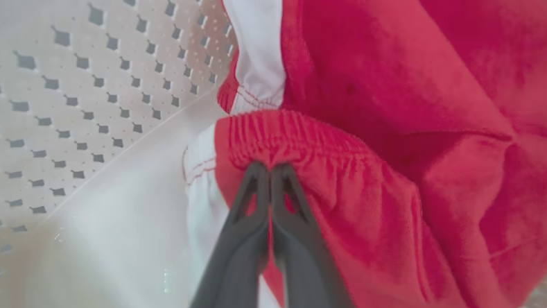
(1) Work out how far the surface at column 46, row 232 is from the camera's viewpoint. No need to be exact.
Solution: About 18 cm
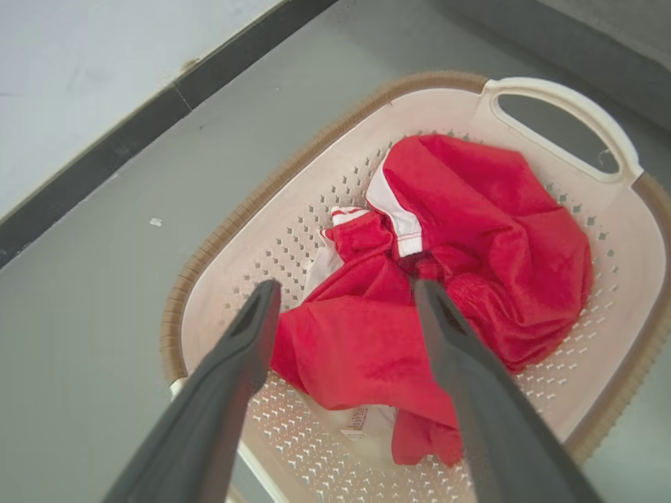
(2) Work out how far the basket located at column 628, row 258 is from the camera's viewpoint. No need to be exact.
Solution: About 20 cm
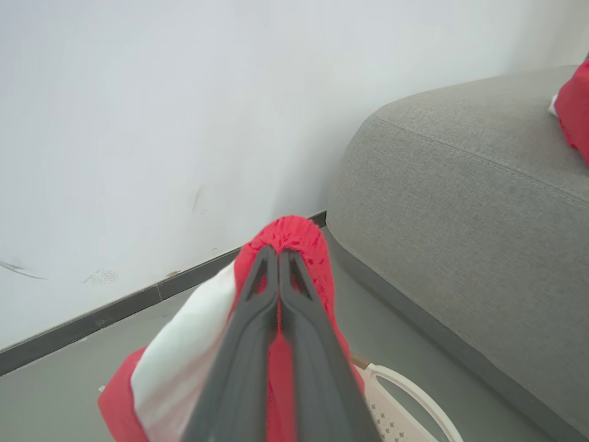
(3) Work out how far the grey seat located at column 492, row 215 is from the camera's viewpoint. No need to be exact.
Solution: About 33 cm
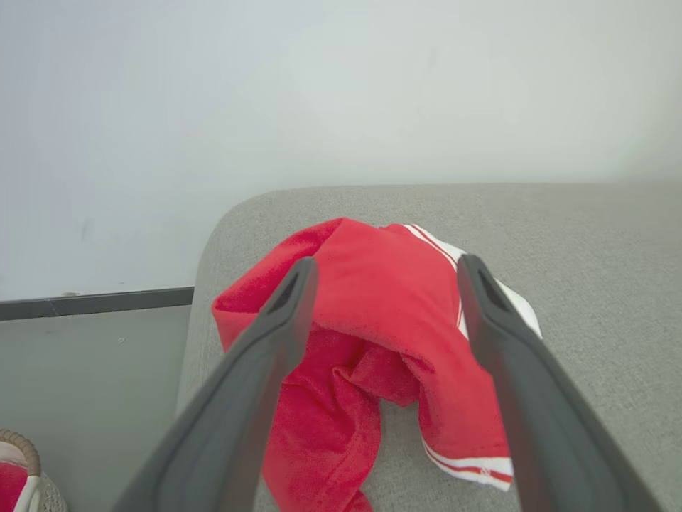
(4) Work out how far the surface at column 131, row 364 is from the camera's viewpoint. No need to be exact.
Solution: About 57 cm
